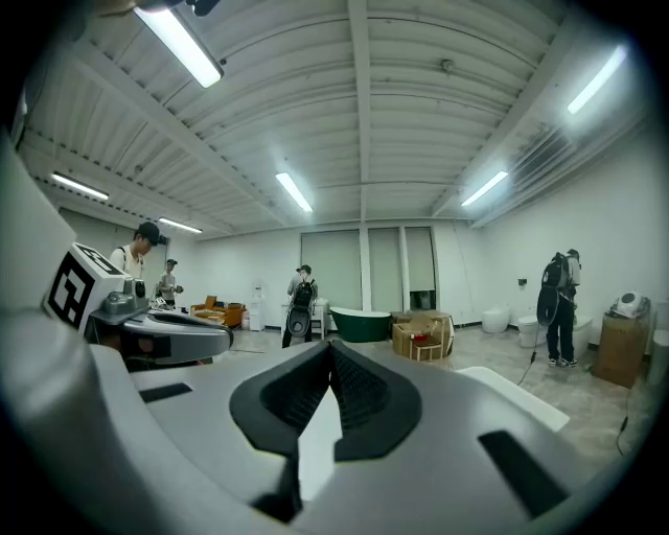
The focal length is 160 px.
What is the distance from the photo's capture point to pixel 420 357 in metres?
1.941

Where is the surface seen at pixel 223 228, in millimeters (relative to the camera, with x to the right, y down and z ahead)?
(-3230, -1036, 3946)

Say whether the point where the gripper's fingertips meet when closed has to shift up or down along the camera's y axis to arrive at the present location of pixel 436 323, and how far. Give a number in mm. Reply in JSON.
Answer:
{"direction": "down", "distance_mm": 806}

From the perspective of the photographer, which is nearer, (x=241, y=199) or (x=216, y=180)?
(x=216, y=180)

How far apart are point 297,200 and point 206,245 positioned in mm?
4386

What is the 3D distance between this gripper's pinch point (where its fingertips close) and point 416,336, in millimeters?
2309

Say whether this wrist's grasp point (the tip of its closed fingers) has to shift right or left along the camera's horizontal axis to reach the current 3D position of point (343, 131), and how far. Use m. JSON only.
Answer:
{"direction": "right", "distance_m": 0.104}

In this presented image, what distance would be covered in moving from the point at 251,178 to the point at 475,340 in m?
5.050

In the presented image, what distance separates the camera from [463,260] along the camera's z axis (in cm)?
332.9

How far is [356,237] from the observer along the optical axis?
3.989 m

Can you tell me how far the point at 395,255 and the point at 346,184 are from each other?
2.204 metres

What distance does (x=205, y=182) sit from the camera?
2119mm

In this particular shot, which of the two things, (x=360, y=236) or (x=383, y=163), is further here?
(x=360, y=236)

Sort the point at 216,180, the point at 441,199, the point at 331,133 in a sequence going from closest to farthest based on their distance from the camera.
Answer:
the point at 331,133
the point at 216,180
the point at 441,199

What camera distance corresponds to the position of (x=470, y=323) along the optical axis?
3103 mm

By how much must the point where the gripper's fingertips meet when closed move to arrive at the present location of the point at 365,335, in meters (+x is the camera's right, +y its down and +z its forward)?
(0.611, 1.384, 2.860)

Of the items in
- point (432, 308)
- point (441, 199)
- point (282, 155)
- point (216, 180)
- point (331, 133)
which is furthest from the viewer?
point (432, 308)

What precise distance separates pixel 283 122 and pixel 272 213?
6.894 ft

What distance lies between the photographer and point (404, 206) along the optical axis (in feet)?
11.144

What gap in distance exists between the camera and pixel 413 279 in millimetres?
3649

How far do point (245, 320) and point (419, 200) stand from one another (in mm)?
5179

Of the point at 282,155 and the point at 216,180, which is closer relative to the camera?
the point at 282,155

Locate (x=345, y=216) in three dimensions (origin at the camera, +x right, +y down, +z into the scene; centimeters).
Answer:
(25.5, -117.0, 379.6)

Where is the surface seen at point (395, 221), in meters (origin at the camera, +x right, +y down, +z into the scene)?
(1.543, -1.103, 3.808)

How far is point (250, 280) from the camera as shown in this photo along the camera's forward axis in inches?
162.94

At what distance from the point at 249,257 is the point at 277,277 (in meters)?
1.117

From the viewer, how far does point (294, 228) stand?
4148 millimetres
